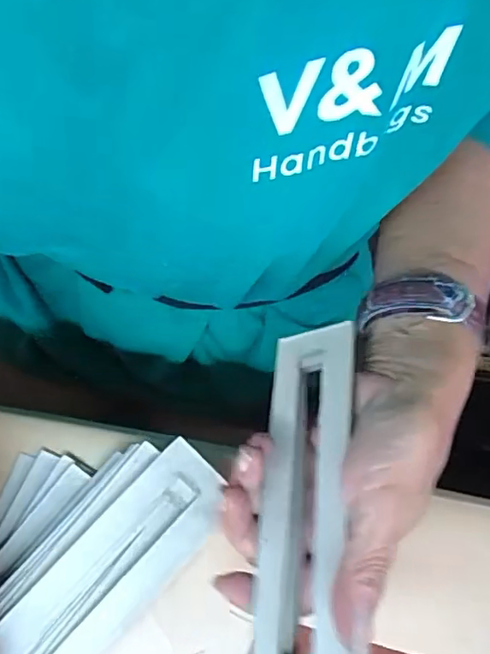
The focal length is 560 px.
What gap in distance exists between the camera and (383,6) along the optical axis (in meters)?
0.171

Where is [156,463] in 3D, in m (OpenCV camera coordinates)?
(-0.044, 0.068, 0.271)

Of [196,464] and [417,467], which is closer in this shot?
[417,467]

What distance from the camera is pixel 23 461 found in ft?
0.927

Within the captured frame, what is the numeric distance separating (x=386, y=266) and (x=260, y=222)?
0.088 metres

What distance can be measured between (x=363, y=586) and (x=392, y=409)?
0.068 meters

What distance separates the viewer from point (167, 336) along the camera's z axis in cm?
39.2

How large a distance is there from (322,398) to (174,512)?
0.304 feet

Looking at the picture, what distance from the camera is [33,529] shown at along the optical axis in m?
0.267

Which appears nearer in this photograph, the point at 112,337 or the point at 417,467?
the point at 417,467

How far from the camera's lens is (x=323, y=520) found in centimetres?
22.4

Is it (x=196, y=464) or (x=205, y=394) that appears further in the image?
(x=205, y=394)

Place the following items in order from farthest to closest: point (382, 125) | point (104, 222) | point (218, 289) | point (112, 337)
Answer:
point (112, 337), point (218, 289), point (104, 222), point (382, 125)

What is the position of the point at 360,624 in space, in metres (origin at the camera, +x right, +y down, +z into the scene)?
(0.040, 0.104, 0.192)

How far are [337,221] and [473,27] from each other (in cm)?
9.4

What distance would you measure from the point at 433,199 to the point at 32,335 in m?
0.292

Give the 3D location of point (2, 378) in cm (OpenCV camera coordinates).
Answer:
(-19.1, 4.1, 42.5)

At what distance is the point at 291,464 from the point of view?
24.9 cm

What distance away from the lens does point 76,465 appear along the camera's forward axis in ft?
0.924

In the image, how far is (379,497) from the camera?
206mm

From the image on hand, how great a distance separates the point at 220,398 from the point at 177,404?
0.034m

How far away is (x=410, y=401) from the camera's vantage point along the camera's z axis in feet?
0.740

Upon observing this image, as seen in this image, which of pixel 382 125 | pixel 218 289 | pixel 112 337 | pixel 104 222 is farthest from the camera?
pixel 112 337
